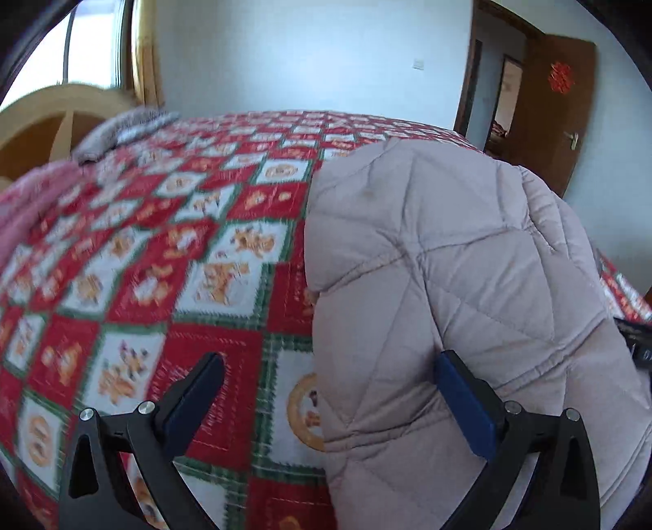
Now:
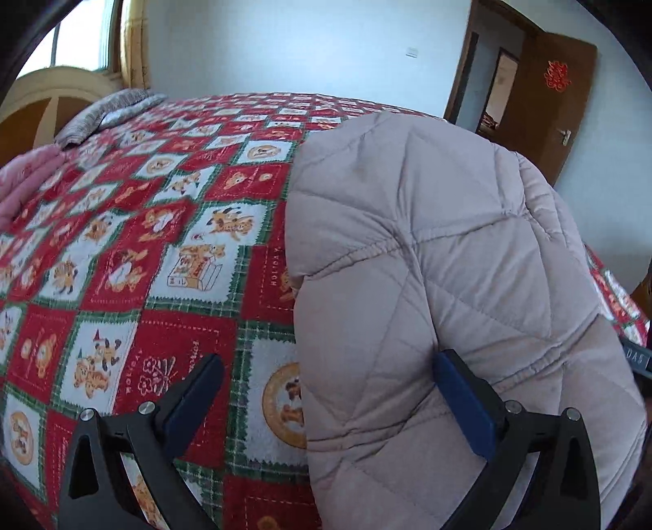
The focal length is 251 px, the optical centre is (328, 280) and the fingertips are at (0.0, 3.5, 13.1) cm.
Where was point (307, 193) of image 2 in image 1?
[323, 214]
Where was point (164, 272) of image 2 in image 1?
[191, 288]
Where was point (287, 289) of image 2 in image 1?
[309, 303]
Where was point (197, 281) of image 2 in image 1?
[223, 296]
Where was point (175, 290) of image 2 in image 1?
[202, 305]
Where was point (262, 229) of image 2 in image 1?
[284, 248]
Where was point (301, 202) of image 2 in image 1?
[318, 223]
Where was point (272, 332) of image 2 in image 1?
[296, 343]
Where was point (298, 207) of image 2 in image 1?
[314, 227]
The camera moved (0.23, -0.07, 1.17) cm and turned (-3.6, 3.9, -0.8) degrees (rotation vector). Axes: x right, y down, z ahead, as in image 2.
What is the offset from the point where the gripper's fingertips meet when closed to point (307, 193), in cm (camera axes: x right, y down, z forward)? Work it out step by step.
In image 1: (323, 214)
Lens distortion: small
Without the rotation = (323, 214) rotated by (3.6, -3.9, 0.8) degrees = (307, 196)
Shift in y = 196 - 193 = 3 px, too small to triangulate
Estimated depth: about 14.4 cm
Right of the camera: about -1.3 cm
Down from the camera: about -5.3 cm
From the fingertips = (right, down, depth) - fingertips = (-1.3, -5.3, 14.4) - (0.0, 3.5, 13.1) = (-1.3, -8.8, 1.3) cm
Is that point where the fingertips would close? no
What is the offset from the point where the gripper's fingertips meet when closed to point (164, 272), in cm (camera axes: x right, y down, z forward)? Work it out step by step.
In image 1: (191, 288)
Lens distortion: too large to triangulate
Estimated depth: about 18.0 cm
Right of the camera: about -13.9 cm
Down from the camera: about -0.7 cm
From the fingertips = (right, down, depth) - fingertips = (-13.9, -0.7, 18.0) - (0.0, 3.5, 13.1) = (-13.9, -4.2, 4.9) cm
Is that point where the fingertips would close? no
